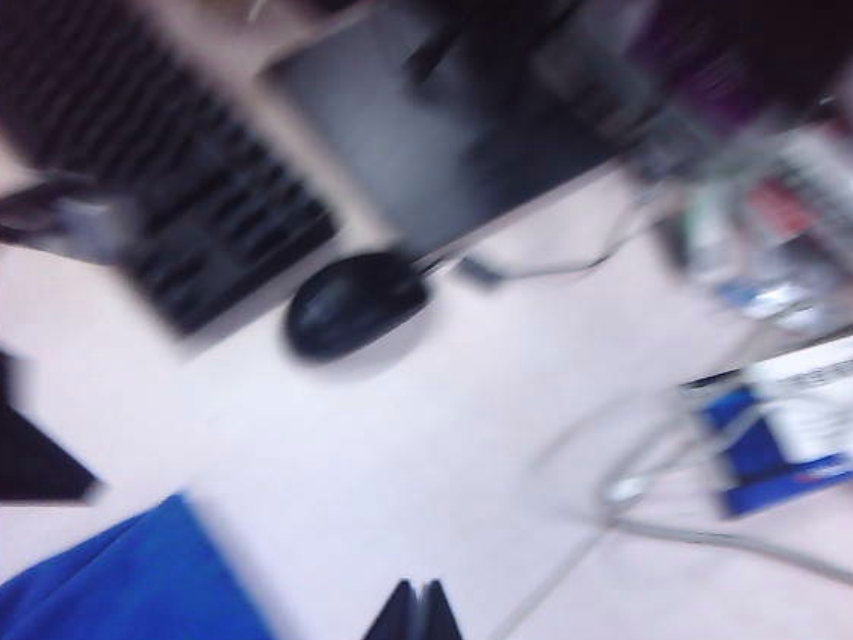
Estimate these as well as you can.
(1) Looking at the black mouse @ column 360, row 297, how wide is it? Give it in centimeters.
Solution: Roughly 6.1 cm.
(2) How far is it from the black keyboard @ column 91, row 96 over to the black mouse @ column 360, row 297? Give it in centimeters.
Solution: Roughly 24.9 cm.
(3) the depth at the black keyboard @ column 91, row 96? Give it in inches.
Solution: Roughly 19.7 in.
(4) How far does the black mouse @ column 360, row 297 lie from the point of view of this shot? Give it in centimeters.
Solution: Roughly 47.0 cm.
